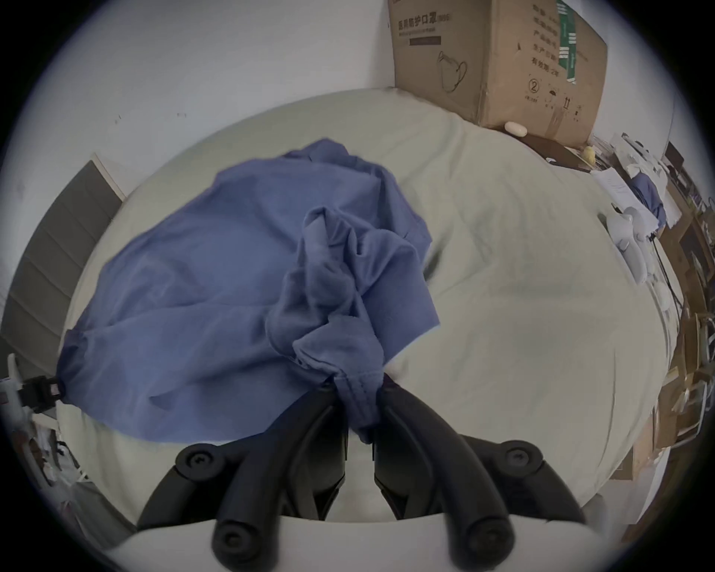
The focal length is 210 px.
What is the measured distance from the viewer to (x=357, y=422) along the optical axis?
0.085 m

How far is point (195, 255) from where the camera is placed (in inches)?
7.10

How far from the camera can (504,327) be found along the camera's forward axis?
0.127 metres

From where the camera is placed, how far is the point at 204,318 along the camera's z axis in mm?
140

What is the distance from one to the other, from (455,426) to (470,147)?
360mm

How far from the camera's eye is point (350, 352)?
9.8cm

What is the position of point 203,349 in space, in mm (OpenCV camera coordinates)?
(-113, 46, 125)

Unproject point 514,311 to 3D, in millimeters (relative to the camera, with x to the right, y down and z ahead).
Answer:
(118, 18, 131)

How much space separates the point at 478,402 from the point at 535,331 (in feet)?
0.234

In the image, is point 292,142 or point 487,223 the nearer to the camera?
point 487,223

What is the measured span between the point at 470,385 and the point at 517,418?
45 mm

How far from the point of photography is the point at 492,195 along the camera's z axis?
194 millimetres

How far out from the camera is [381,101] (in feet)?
1.440

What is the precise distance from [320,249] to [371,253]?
3.0cm

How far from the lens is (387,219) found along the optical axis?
0.514 ft

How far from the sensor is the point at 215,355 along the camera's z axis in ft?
0.408

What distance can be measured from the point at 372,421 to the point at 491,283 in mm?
131

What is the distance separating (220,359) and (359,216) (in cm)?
14.7

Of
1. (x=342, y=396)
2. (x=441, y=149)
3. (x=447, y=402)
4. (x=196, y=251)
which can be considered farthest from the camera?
(x=441, y=149)

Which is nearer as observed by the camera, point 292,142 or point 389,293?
point 389,293

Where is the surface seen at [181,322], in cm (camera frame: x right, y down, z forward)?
(-15.1, 3.1, 13.9)

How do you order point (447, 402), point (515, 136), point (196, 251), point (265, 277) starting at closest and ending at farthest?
point (447, 402), point (265, 277), point (196, 251), point (515, 136)
